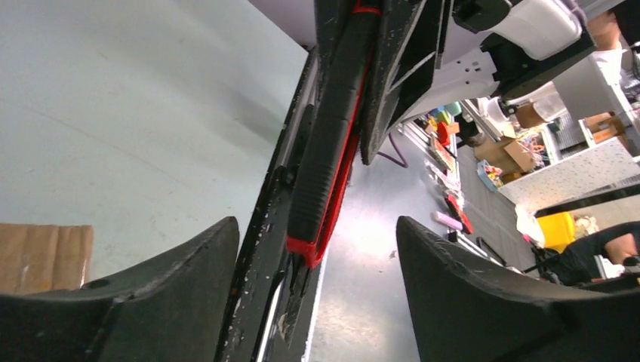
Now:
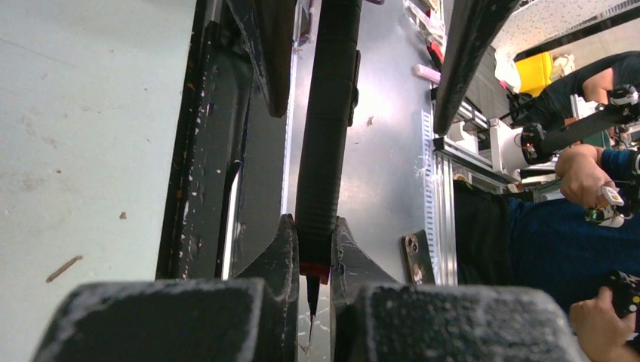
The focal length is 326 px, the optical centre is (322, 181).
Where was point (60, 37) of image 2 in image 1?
[187, 168]
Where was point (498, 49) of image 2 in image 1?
[518, 204]
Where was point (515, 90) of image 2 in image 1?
[540, 244]
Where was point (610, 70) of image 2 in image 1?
[630, 236]
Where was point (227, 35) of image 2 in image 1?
[291, 178]
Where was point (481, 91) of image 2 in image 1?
[503, 242]
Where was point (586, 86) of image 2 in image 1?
[609, 248]
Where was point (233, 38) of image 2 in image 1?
[294, 180]
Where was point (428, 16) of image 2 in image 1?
[445, 174]
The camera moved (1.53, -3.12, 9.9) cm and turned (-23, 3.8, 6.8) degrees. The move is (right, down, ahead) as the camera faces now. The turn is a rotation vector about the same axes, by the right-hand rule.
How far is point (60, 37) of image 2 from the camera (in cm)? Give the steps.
Match in image 1: (187, 168)
Lens distortion: small
Corrected for the turn = (187, 168) rotated by (23, -3.8, -6.8) degrees = (137, 45)
Disparity in x = 137 - 60 = 77 px
Pixels from centre = 137 - 322 = -185 px
Depth = (focal length · move right - pixels from centre · move ahead) / disparity = (326 · 1.53 - (-185) · 9.9) / 77 = (498.78 - (-1831.5)) / 77 = 2330.28 / 77 = 30.3 cm
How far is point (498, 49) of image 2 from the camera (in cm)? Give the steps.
Match in image 1: (518, 204)
Lens distortion: small
Corrected for the turn = (518, 204) rotated by (23, -3.8, -6.8) degrees = (495, 47)
Disparity in x = 495 - 498 = -3 px, too small to triangulate
Estimated depth ≈ 349.0 cm
